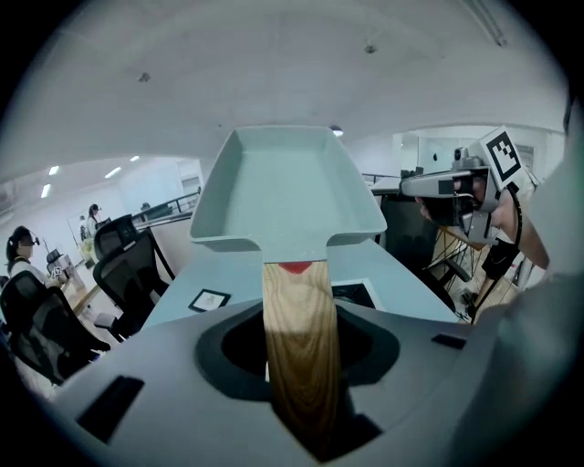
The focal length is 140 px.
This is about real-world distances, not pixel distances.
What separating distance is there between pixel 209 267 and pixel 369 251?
91.3 cm

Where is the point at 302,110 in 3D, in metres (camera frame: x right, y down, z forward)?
(0.253, -3.918, 3.610)

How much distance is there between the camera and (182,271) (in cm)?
67.4

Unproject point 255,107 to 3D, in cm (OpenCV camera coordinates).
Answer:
(-118.9, -375.0, 321.8)

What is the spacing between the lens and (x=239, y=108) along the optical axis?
10.212 ft

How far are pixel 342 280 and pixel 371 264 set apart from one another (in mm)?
199

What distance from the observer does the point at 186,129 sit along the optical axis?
8.581 ft

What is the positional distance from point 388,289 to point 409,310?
11.8cm

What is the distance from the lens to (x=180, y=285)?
56.8 centimetres

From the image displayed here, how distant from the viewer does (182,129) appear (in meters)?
2.499

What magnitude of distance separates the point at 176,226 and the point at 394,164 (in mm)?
5346

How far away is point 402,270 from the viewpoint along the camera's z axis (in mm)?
551

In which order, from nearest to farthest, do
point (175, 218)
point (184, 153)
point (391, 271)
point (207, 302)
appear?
point (207, 302) → point (391, 271) → point (175, 218) → point (184, 153)

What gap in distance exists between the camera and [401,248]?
88.2cm

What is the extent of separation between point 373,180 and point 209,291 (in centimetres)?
547.9

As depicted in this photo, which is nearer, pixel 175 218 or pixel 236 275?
pixel 236 275

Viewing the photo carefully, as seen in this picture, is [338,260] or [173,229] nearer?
[338,260]

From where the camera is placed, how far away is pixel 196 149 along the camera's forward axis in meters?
3.397

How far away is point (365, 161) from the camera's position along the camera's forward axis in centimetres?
468.6

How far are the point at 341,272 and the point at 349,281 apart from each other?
0.167 metres

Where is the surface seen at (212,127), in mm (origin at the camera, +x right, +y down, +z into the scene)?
(-2852, -3621, 3666)

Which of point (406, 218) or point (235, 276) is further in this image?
point (406, 218)

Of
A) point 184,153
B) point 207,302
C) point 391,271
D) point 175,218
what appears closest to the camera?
point 207,302
